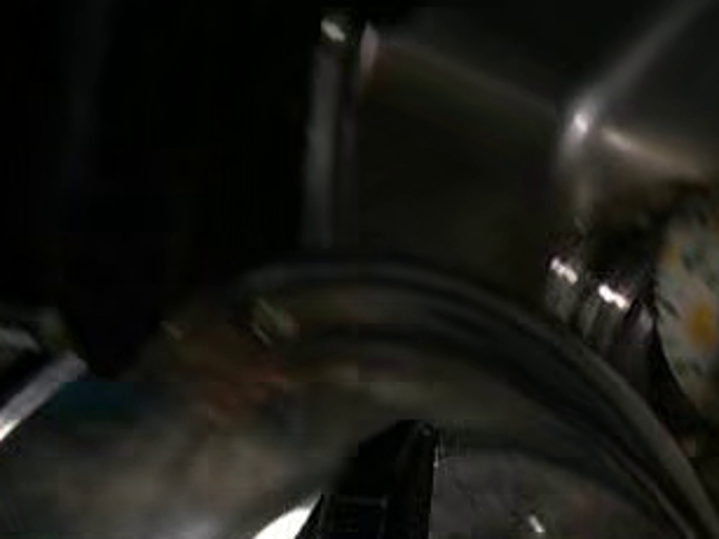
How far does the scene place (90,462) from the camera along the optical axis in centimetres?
25.0

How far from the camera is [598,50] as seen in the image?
59.0 cm

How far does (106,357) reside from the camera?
15.9cm

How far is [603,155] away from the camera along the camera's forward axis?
61.2 cm

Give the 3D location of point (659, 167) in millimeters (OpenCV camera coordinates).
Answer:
(187, -65, 580)

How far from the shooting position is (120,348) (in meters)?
0.160

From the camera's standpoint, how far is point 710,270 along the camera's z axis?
39.9cm

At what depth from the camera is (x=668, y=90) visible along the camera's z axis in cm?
57.0

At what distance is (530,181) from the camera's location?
611 mm

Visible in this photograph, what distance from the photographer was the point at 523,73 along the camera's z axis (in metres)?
0.611
